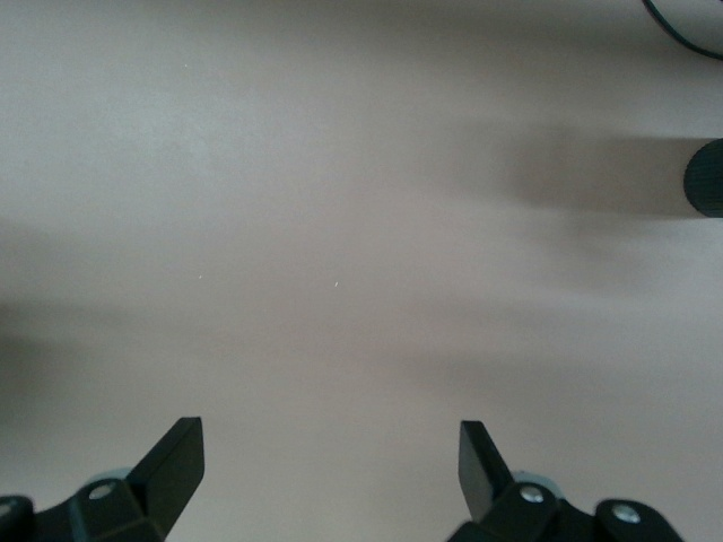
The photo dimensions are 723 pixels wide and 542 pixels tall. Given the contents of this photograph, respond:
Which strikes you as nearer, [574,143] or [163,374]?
[574,143]

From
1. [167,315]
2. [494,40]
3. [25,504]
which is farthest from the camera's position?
[167,315]

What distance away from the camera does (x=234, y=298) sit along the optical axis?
0.562 meters

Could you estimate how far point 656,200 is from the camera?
53.8cm

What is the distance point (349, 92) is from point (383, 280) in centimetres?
23.3

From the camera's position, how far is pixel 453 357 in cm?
57.0

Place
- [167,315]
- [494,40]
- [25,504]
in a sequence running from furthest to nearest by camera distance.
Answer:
[167,315], [494,40], [25,504]

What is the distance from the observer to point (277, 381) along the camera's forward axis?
578mm

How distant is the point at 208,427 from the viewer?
1.930ft

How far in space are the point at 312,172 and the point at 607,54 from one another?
37.9cm

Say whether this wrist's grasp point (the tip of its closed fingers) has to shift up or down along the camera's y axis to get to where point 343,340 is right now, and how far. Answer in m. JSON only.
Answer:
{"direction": "down", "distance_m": 0.028}

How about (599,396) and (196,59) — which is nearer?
(196,59)

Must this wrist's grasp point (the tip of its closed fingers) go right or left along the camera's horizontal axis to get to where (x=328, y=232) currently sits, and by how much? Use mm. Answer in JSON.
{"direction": "left", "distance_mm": 34}

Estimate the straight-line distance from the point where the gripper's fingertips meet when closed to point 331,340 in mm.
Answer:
407

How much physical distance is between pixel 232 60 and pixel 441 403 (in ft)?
1.657

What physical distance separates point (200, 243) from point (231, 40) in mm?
248

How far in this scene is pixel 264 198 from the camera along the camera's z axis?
543 millimetres

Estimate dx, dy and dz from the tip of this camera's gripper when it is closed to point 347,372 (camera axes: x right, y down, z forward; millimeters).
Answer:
(-12, 71, 411)

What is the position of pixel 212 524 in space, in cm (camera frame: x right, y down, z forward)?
(-21.3, 35.4, 60.9)

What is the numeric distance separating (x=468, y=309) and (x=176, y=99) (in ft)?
1.460

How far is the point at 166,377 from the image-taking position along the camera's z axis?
579 mm

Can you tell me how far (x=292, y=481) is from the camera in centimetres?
59.9

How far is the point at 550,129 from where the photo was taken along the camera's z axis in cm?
52.7

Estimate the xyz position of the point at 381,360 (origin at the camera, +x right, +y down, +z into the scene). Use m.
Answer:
(0.022, 0.115, 0.572)

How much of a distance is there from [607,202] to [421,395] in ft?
1.112

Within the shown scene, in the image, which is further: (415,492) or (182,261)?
(415,492)

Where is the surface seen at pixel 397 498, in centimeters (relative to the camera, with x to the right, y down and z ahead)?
(4.5, 31.2, 60.0)
